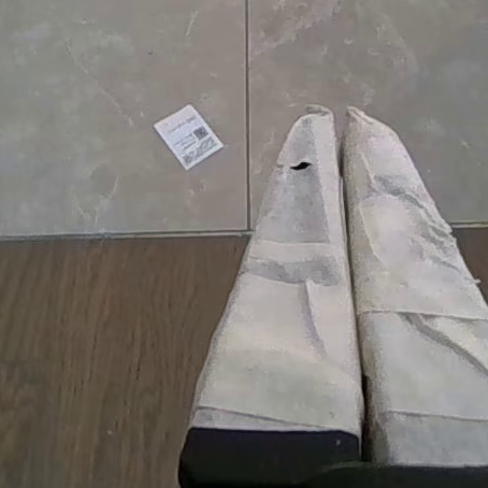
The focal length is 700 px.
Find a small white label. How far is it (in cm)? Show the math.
Location: (186, 132)
Edge pixels: (172, 113), (205, 159)
Apparent span = √((205 - 172)² + (159 - 113)²) = 57 px
True span ≈ 6.9 cm
Distance = focal length · true span / apparent span = 700 · 6.9 / 57 = 84.7 cm
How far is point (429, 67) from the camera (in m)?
0.84
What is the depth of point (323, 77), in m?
0.84
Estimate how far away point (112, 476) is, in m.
0.64
